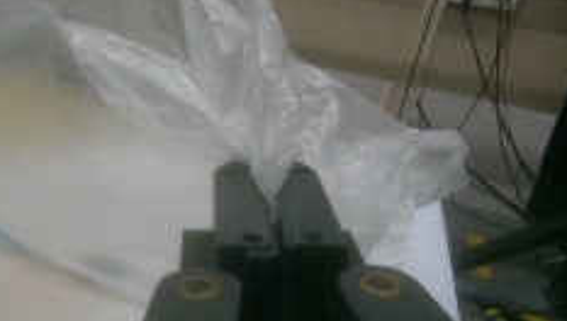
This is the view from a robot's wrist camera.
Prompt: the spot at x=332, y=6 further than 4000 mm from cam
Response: no

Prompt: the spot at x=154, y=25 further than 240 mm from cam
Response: no

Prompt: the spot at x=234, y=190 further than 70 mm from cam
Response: yes

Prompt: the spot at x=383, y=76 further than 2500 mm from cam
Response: no

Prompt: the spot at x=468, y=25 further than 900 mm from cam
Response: yes

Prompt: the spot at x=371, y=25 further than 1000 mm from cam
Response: yes

